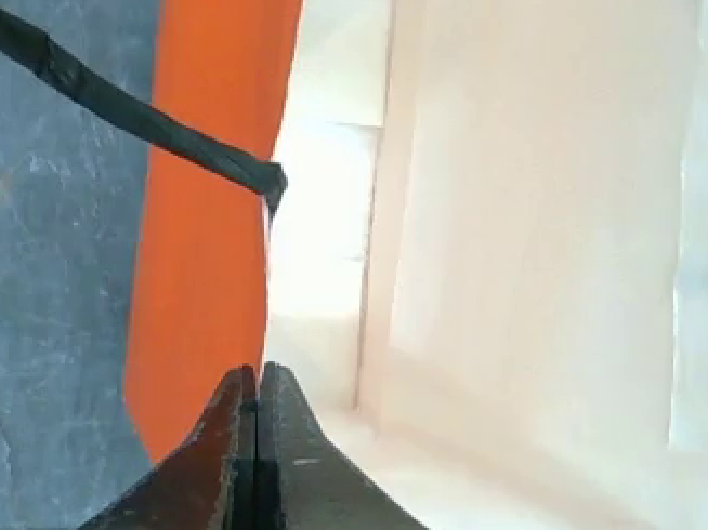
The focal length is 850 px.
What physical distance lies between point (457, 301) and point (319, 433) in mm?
346

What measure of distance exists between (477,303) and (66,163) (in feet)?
0.75

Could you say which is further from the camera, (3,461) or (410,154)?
(410,154)

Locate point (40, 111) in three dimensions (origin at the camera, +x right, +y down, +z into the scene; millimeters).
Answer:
(-167, -82, 439)

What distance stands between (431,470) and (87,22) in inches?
11.74

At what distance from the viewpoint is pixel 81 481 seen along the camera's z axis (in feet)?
1.37

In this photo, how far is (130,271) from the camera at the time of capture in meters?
0.43

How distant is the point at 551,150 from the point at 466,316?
0.10m

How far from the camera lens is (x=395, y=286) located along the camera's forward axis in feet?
1.53

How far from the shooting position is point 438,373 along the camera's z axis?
1.487 feet

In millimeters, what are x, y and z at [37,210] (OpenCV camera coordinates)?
(-166, -29, 433)

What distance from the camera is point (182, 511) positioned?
8.5 cm

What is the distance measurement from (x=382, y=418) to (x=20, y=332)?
0.20m

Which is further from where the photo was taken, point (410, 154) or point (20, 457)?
point (410, 154)

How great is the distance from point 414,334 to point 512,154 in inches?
4.20

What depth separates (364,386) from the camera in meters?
0.46

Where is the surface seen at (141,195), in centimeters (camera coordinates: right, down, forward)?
(-11.1, -3.6, 43.6)

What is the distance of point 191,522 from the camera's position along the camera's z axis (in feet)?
0.27

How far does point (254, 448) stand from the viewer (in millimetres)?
109

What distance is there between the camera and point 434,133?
1.519 feet
